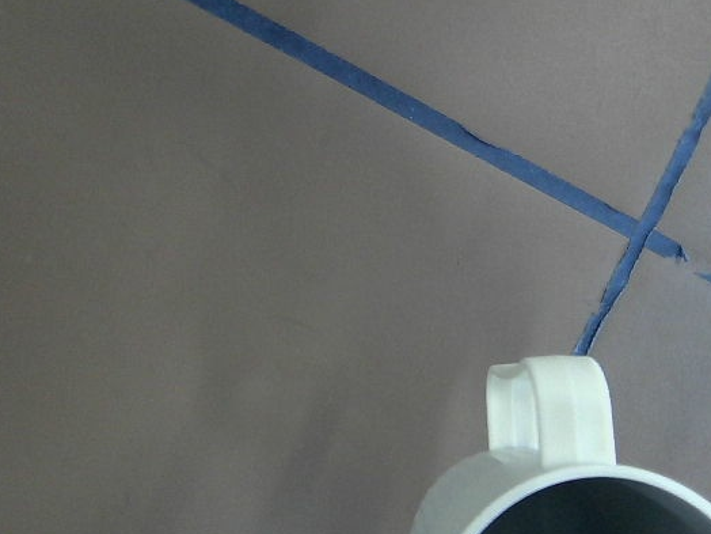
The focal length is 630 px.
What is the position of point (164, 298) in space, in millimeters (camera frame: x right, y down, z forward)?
(-88, 15, 295)

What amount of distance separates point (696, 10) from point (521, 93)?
0.099 meters

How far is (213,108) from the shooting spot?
0.288m

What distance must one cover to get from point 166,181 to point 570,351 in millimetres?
215

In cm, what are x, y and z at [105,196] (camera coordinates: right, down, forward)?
(-11.1, -3.1, 28.7)

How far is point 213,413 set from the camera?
304 mm

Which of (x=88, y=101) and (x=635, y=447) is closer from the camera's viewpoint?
(x=88, y=101)

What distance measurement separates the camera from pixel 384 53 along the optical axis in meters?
0.294

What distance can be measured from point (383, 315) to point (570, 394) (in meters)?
0.148

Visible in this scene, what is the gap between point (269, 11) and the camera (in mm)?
286

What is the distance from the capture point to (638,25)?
1.006 feet

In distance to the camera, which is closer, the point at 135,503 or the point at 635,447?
the point at 135,503

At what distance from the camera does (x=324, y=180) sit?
297mm

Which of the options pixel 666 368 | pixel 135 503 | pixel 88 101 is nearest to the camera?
pixel 88 101

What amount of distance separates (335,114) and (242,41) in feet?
0.168

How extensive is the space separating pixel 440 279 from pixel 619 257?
9.5 cm

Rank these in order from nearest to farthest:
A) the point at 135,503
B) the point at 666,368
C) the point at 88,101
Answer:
1. the point at 88,101
2. the point at 135,503
3. the point at 666,368

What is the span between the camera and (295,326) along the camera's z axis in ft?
0.995

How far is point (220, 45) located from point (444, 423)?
20.8cm

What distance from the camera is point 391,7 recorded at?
0.959ft

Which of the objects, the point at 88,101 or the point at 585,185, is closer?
the point at 88,101

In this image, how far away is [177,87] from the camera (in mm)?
285

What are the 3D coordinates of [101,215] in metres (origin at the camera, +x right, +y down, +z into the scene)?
(-0.113, -0.023, 0.288)
